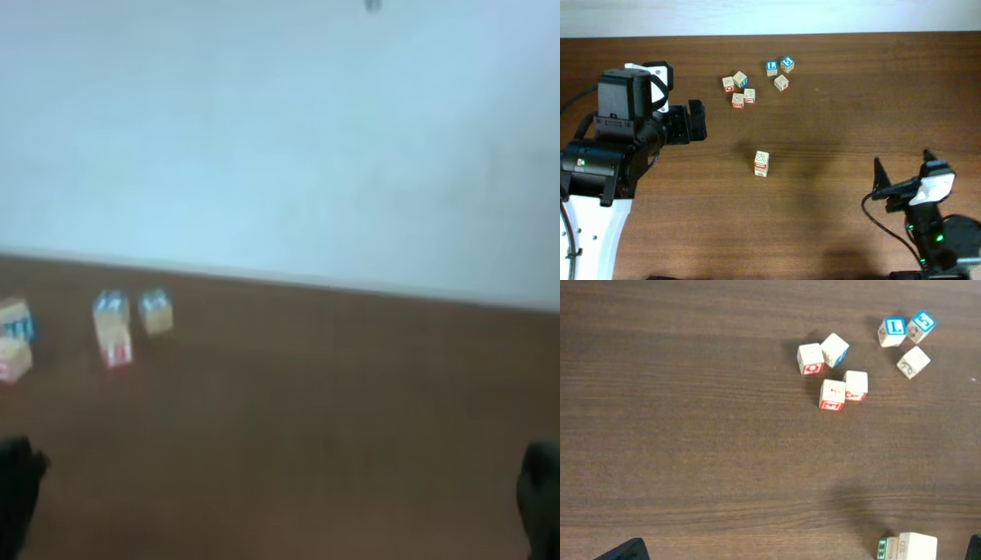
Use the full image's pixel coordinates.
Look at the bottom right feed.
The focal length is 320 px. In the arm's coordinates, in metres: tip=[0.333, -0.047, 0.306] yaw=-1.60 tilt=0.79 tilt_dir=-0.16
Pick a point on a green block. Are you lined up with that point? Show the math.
Green block: at (883, 549)
Spot straight below the gripper: (774, 549)
Offset right in the picture ≈ 0.134 m
Offset up in the picture ≈ 0.001 m
Picture right, in the arm's axes = (cos(yaw), sin(yaw)) = (cos(-1.60), sin(-1.60)) = (-0.029, -1.000)
Picture up, in the arm's axes = (-sin(yaw), cos(yaw)) = (1.000, -0.029)
Move = offset right × picture right + offset up × picture up = 0.134 × (-0.029, -1.000) + 0.001 × (1.000, -0.029) = (-0.003, -0.134) m
Goal = tip + move = (0.333, -0.047) + (-0.003, -0.134) = (0.330, -0.181) m
Length of the move = √((-0.003)² + (-0.134)²) = 0.134 m
Lined up (within 0.02 m)? 0.134 ≥ 0.02, so no
